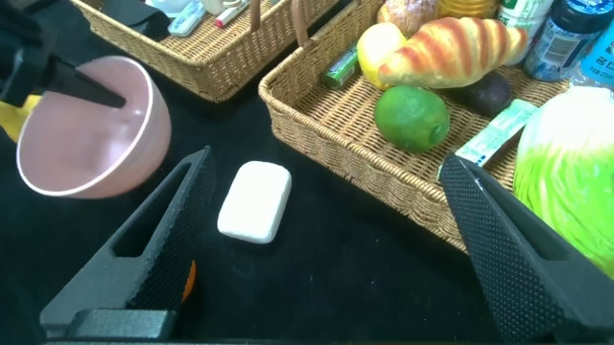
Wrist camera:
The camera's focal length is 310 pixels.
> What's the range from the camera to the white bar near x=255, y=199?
The white bar near x=255, y=199 sits about 32.2 cm away.
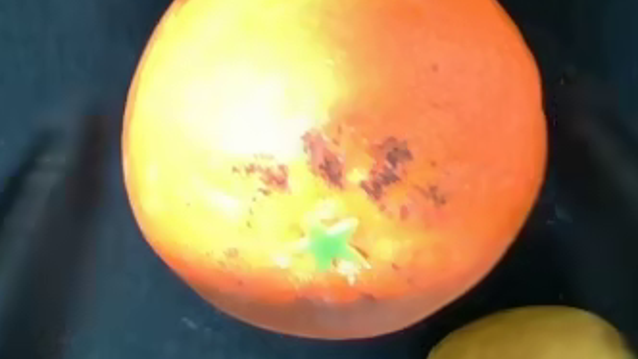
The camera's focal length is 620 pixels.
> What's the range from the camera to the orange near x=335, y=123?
The orange near x=335, y=123 sits about 7.8 cm away.
